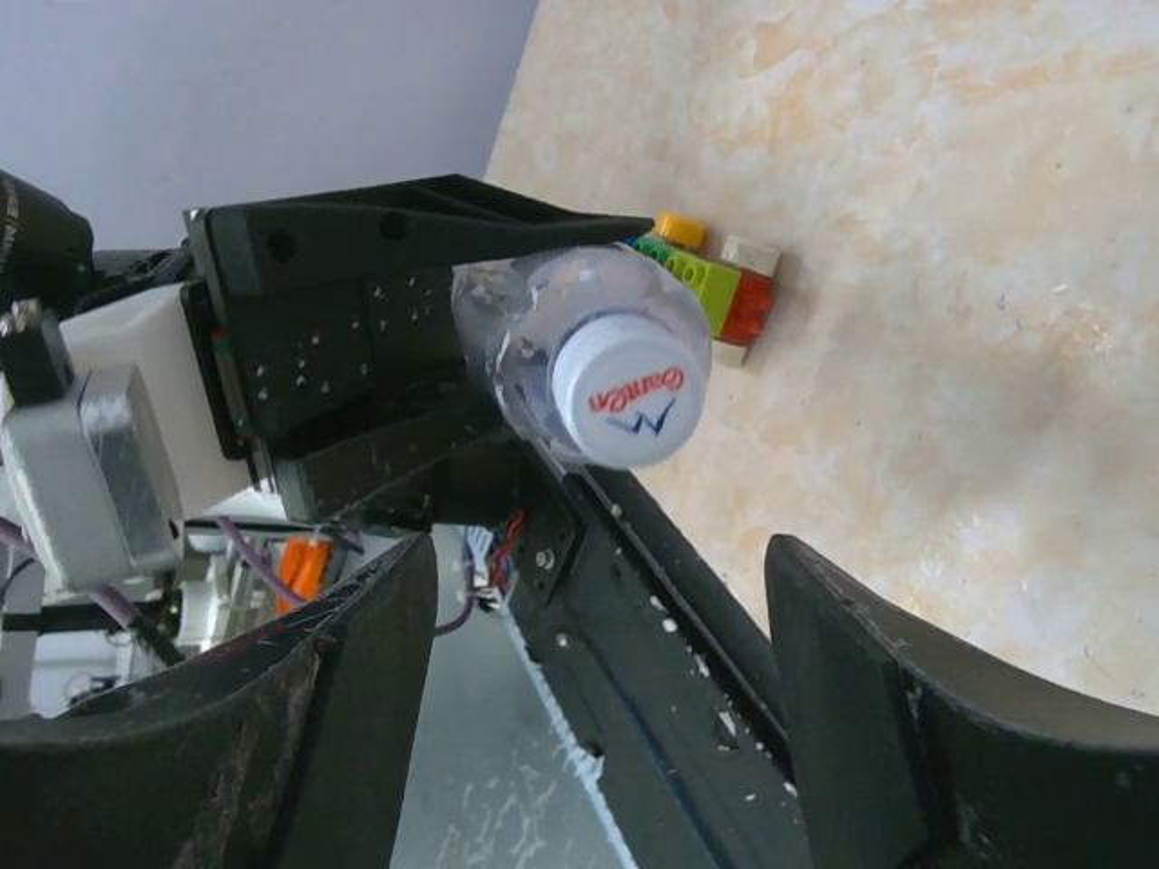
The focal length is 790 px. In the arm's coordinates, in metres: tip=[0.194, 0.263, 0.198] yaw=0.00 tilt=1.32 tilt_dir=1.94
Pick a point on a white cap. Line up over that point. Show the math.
White cap: at (631, 379)
Going straight down, the gripper lands at: (1076, 588)
Offset right in the picture ≈ -0.002 m
Offset up in the picture ≈ 0.036 m
Picture right, in the arm's axes = (cos(yaw), sin(yaw)) = (cos(0.00), sin(0.00)) = (1.000, 0.000)
Picture up, in the arm's axes = (-sin(yaw), cos(yaw)) = (0.000, 1.000)
Move = offset right * picture right + offset up * picture up = -0.002 * (1.000, 0.000) + 0.036 * (0.000, 1.000) = (-0.002, 0.036) m
New position = tip + move = (0.194, 0.263) + (-0.002, 0.036) = (0.192, 0.299) m
Length of the move = sqrt((-0.002)^2 + 0.036^2) = 0.036 m
Lined up already (within 0.02 m)? 0.036 >= 0.02, so no
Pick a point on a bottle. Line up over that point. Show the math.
Bottle: at (582, 326)
Going straight down, the gripper lands at: (1076, 588)
Offset right in the picture ≈ -0.011 m
Offset up in the picture ≈ 0.049 m
Picture right, in the arm's axes = (cos(yaw), sin(yaw)) = (cos(0.00), sin(0.00)) = (1.000, 0.000)
Picture up, in the arm's axes = (-sin(yaw), cos(yaw)) = (0.000, 1.000)
Move = offset right * picture right + offset up * picture up = -0.011 * (1.000, 0.000) + 0.049 * (0.000, 1.000) = (-0.011, 0.049) m
New position = tip + move = (0.194, 0.263) + (-0.011, 0.049) = (0.183, 0.312) m
Length of the move = sqrt((-0.011)^2 + 0.049^2) = 0.050 m
Lined up already (within 0.02 m)? 0.050 >= 0.02, so no
